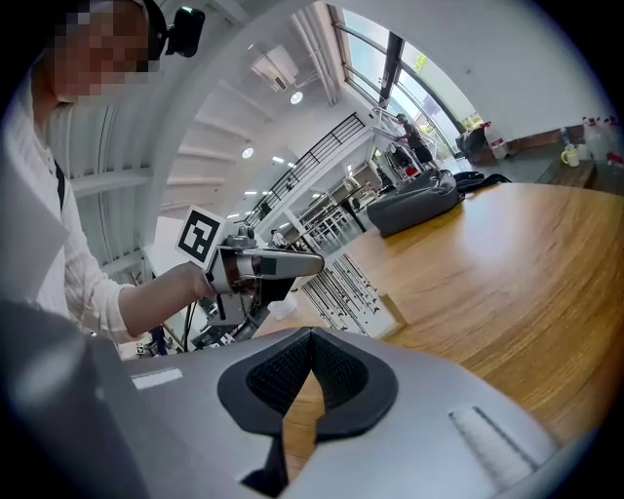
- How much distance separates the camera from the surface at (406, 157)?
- It's 3768 millimeters away.
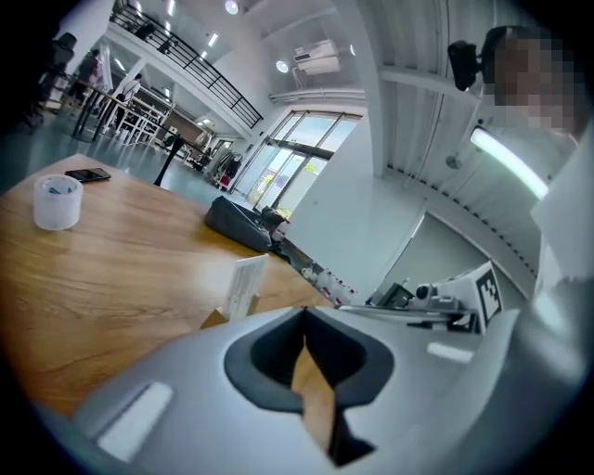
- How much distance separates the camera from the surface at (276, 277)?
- It's 507 millimeters away.
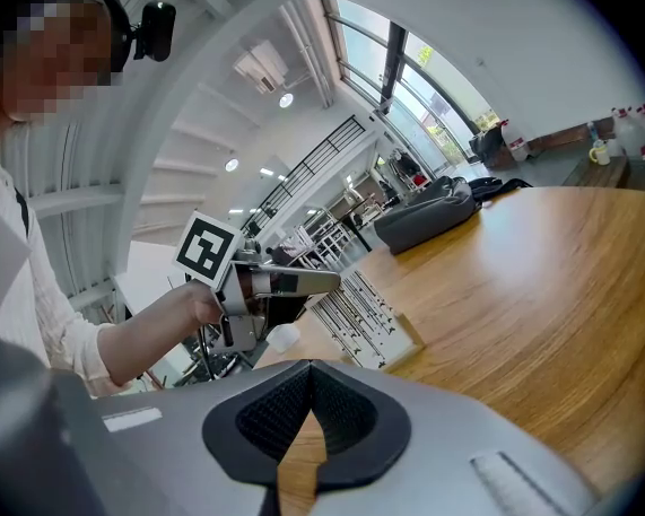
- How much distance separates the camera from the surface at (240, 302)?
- It's 159 millimeters away.
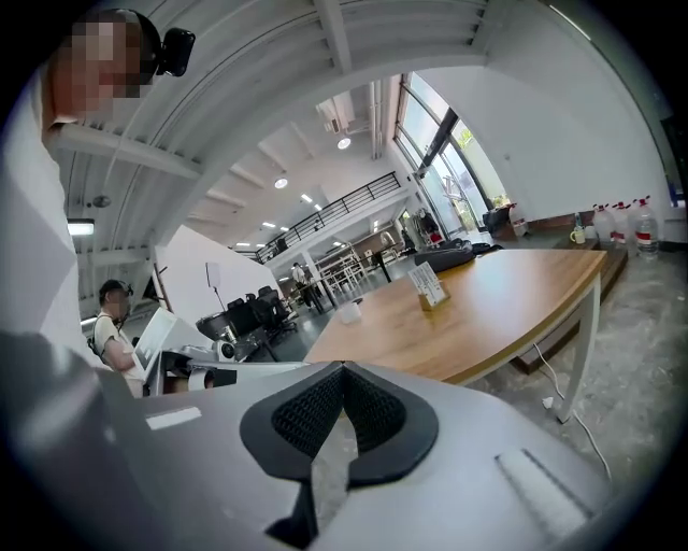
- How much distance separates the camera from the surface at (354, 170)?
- It's 5643 millimeters away.
